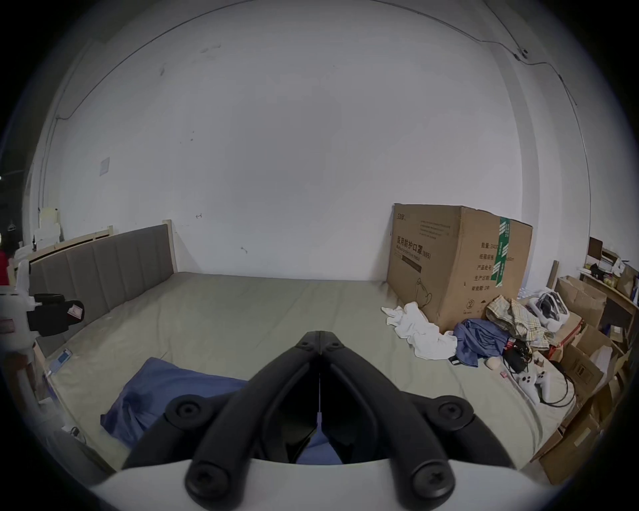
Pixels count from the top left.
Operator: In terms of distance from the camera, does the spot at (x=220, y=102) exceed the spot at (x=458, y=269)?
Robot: Yes
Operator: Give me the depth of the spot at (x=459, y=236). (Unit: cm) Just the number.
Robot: 51.3
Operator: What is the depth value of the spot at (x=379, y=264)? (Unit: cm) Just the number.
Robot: 118.9
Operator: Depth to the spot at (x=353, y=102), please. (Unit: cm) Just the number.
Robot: 91.5
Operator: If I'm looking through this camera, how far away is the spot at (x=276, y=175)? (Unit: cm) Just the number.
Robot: 104.5
